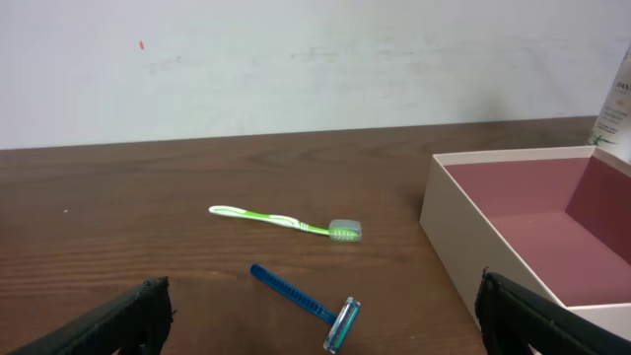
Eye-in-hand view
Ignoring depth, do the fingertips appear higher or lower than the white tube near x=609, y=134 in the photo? lower
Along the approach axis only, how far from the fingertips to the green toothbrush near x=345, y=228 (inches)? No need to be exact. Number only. 9
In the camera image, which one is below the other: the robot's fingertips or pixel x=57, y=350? pixel x=57, y=350
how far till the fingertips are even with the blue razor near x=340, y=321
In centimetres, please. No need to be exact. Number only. 11
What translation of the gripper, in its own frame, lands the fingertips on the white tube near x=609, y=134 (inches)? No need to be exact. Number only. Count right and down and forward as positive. +13, +2, +11
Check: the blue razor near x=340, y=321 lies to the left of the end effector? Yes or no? no
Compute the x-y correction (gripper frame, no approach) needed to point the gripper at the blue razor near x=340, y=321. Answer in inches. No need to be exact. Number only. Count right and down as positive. +1, +6
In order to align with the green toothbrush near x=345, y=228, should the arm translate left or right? right
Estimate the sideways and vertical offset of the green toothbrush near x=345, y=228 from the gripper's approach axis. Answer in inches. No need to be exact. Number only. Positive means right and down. +1, +5
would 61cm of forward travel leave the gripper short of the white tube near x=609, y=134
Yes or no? no
